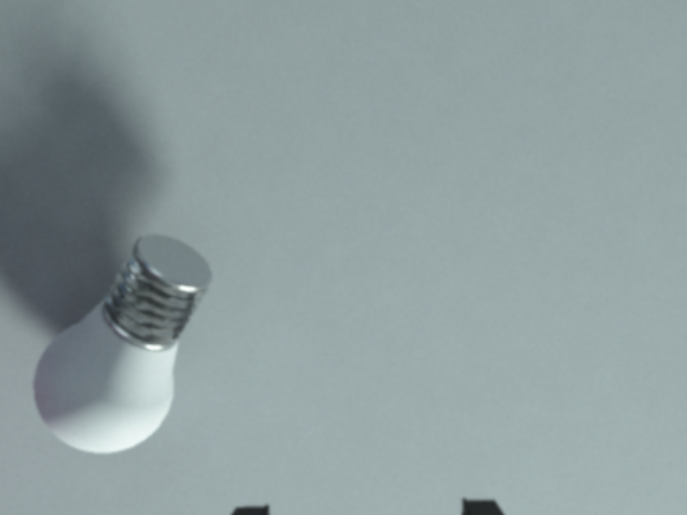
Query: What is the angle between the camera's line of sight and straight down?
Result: 30 degrees.
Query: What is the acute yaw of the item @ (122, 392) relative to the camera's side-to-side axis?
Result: 60 degrees.
